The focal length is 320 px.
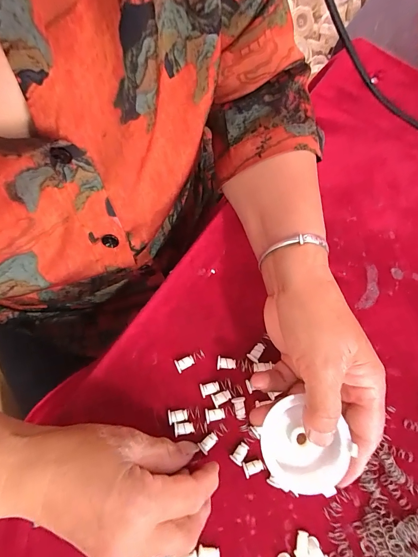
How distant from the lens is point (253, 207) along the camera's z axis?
255 millimetres

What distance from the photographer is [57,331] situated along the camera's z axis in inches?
15.91

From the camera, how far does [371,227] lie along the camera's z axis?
31.3cm

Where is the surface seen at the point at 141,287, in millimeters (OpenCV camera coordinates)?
(-84, 11, 395)

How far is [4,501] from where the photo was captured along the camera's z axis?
18.9cm

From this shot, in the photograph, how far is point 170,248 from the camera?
1.305 ft

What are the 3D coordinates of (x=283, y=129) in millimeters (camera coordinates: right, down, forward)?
(59, -118, 252)

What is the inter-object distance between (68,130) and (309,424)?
24.1 centimetres

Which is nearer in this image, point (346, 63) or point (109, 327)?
point (346, 63)

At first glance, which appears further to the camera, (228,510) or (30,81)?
(228,510)

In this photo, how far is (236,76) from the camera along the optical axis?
10.26 inches

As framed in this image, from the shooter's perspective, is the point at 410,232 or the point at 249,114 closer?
the point at 249,114

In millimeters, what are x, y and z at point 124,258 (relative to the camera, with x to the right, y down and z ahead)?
(-68, -17, 259)

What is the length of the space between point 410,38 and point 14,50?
1.452ft

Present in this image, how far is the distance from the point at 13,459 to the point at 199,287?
0.593ft

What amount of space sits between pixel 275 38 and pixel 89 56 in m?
0.145

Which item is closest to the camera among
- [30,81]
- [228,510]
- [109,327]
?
[30,81]

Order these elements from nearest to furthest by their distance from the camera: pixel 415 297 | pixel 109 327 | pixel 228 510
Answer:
1. pixel 228 510
2. pixel 415 297
3. pixel 109 327

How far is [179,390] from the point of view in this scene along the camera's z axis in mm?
274

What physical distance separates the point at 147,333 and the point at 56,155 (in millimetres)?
158

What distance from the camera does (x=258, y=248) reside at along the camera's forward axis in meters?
0.254

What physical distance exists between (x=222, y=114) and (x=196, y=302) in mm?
165

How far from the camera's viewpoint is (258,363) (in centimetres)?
27.6
